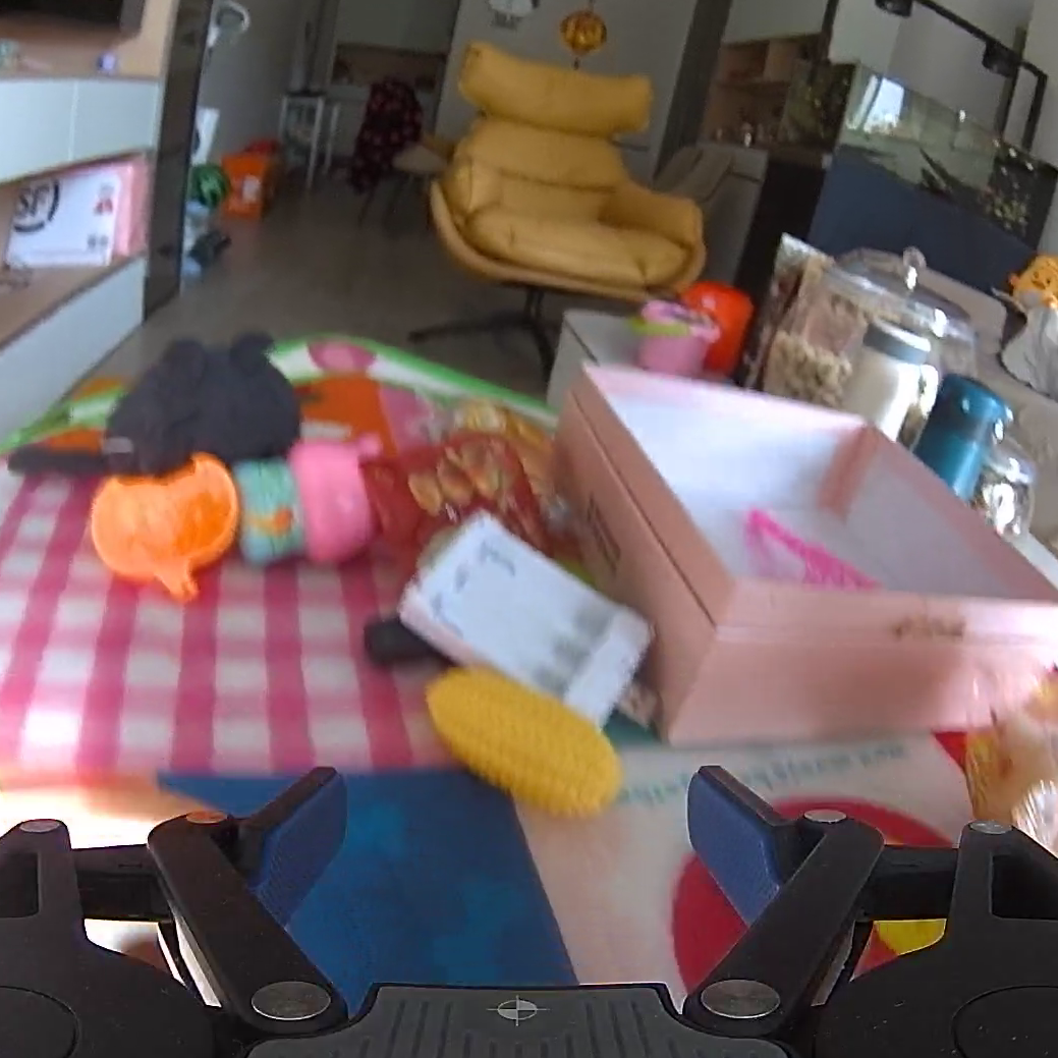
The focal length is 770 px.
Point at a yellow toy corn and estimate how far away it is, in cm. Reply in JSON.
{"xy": [526, 738], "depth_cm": 22.3}
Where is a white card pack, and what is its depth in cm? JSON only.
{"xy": [526, 616], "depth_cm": 26.4}
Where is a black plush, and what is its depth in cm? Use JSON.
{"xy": [207, 402], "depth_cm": 28.4}
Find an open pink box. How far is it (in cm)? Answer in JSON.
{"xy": [806, 626], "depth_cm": 24.1}
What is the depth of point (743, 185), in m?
3.474
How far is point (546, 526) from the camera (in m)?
0.342
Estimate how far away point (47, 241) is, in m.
1.568
